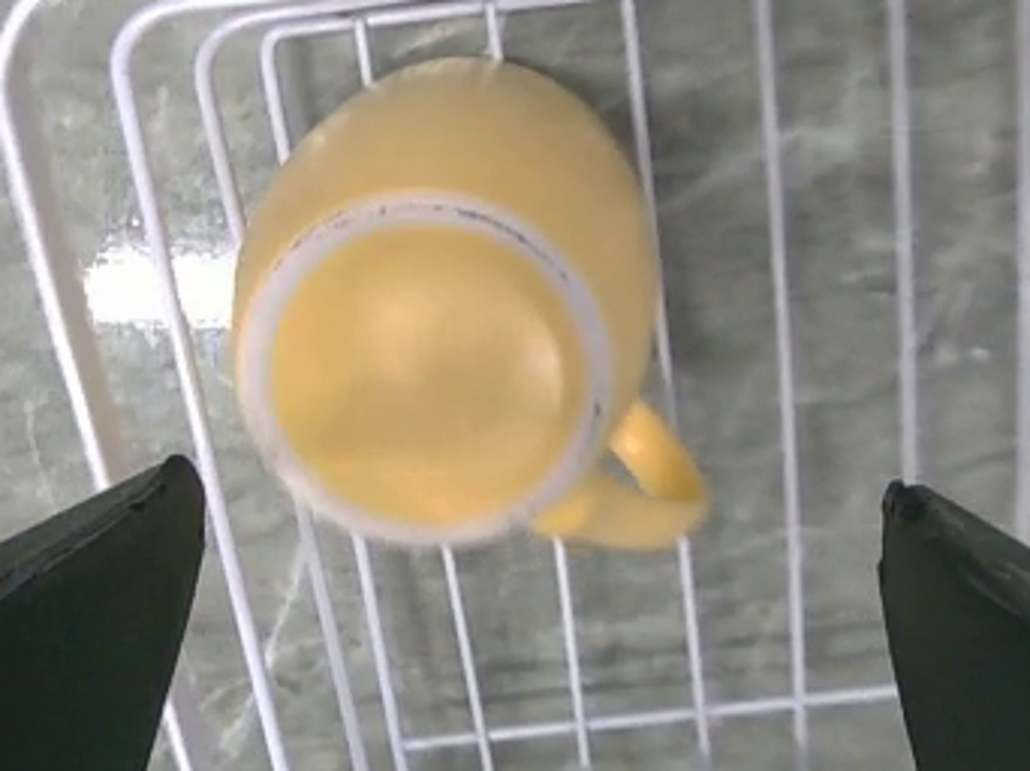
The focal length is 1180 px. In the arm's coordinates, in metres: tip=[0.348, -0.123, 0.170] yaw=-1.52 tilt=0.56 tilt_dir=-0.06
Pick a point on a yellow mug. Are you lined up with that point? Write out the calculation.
Yellow mug: at (447, 272)
Going straight down, the gripper lands at: (533, 413)
Gap right in the image ≈ -0.013 m
Gap up in the image ≈ 0.023 m
Image right, in the arm's axes = (cos(yaw), sin(yaw)) = (cos(-1.52), sin(-1.52)) = (0.051, -0.999)
Image up, in the arm's axes = (-sin(yaw), cos(yaw)) = (0.999, 0.051)
Move = gap right × image right + gap up × image up = -0.013 × (0.051, -0.999) + 0.023 × (0.999, 0.051) = (0.022, 0.014) m
New position = tip + move = (0.348, -0.123) + (0.022, 0.014) = (0.370, -0.109) m
Distance to move = √(0.022² + 0.014²) = 0.026 m
Lined up (within 0.02 m)? 0.026 ≥ 0.02, so no
